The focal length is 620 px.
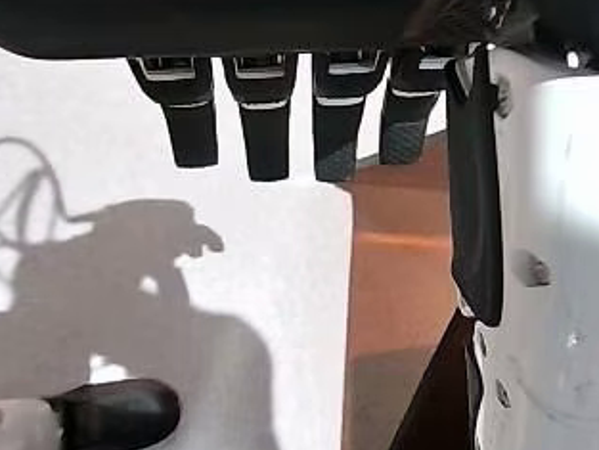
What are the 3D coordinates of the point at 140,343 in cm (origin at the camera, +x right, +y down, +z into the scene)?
(-14.9, 11.2, 57.9)

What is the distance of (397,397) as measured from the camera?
0.641 m

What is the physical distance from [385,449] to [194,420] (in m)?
0.196

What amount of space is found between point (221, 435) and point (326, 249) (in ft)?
0.696

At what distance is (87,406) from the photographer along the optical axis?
51.9 cm

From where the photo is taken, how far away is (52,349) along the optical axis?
0.555 meters

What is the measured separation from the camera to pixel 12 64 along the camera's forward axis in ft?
1.949

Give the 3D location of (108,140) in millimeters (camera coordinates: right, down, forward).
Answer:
(-190, -83, 608)

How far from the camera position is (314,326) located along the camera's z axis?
0.632 metres

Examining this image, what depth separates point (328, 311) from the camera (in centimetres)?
64.0

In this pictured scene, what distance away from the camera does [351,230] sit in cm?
66.7

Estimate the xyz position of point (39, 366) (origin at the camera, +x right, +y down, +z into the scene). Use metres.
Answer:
(-0.232, 0.126, 0.550)

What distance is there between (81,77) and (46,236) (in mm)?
163

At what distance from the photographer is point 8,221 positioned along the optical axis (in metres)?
0.565

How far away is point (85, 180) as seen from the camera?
593 millimetres
